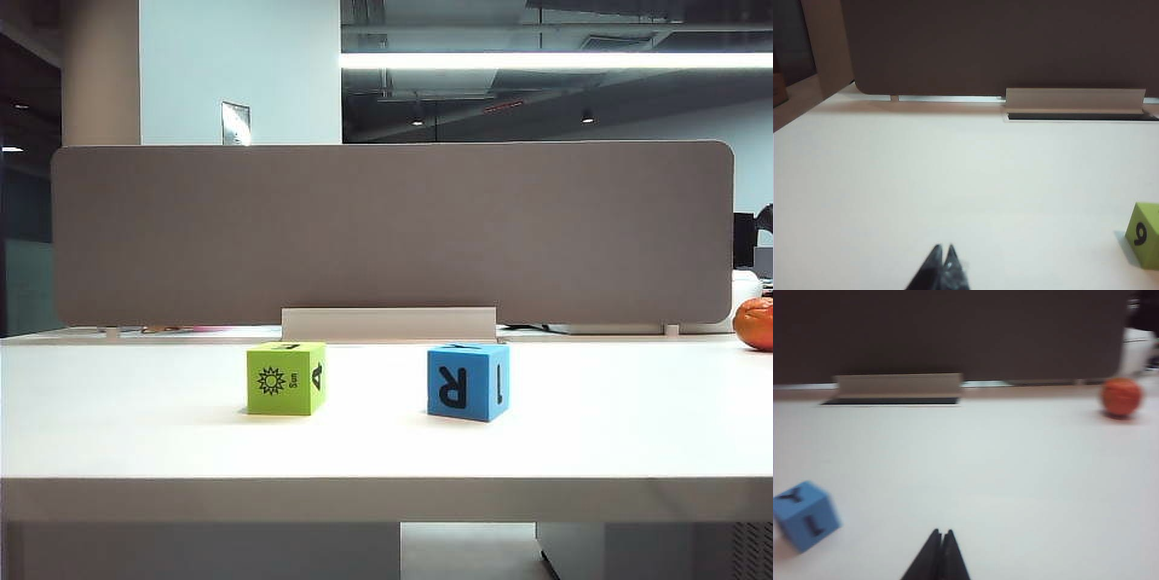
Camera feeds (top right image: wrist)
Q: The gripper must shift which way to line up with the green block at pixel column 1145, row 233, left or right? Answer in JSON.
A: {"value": "right"}
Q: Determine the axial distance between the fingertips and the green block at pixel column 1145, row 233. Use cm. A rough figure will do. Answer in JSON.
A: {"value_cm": 14}
